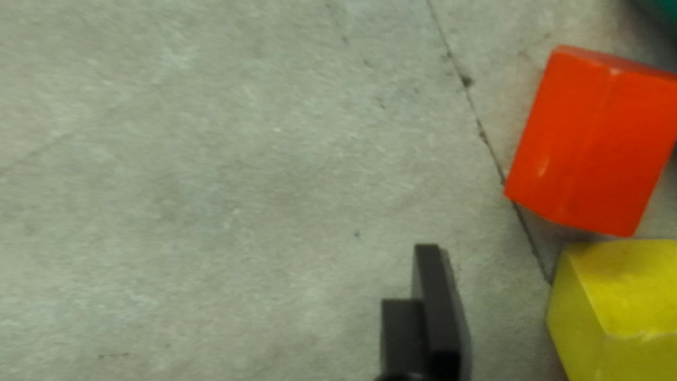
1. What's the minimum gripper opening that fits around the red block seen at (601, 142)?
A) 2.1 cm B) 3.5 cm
B
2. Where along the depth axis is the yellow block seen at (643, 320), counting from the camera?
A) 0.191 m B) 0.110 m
A
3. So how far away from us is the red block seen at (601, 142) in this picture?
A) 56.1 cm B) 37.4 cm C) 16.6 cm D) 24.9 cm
C
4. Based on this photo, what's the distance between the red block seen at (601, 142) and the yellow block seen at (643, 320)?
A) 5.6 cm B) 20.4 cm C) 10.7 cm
A
